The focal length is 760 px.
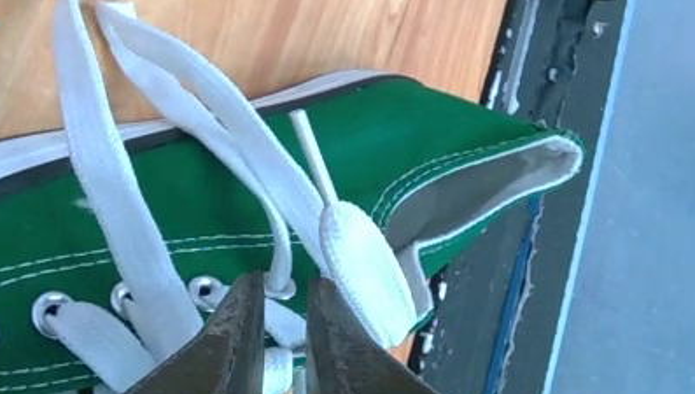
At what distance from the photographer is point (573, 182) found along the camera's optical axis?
43.1 cm

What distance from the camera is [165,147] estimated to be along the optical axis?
181 millimetres

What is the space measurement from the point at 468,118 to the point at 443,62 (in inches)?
3.55

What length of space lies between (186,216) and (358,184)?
55mm

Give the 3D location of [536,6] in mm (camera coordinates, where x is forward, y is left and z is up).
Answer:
(392, -95, 97)

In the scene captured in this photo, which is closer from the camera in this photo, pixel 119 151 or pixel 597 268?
pixel 119 151

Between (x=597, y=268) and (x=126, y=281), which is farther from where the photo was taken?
(x=597, y=268)

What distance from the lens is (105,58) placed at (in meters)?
0.197

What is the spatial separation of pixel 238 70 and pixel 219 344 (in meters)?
0.145

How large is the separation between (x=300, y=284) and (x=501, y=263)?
0.700 feet

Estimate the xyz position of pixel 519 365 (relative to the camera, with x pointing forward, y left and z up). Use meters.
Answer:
(0.393, -0.087, -0.086)

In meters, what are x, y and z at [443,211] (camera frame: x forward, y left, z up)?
(0.226, -0.028, -0.004)

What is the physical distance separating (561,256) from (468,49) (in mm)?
142

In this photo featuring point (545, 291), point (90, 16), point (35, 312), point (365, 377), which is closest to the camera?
point (365, 377)

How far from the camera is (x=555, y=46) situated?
16.14 inches

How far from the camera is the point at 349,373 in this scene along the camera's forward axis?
9.7cm

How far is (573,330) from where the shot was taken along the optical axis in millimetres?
443

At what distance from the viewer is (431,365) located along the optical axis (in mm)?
335

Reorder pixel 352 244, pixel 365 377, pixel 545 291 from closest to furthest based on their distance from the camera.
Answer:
pixel 365 377
pixel 352 244
pixel 545 291

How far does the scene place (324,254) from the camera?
167mm

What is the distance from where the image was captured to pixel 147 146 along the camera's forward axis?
0.589ft

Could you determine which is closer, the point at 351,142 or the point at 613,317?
the point at 351,142

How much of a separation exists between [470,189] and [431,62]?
102mm
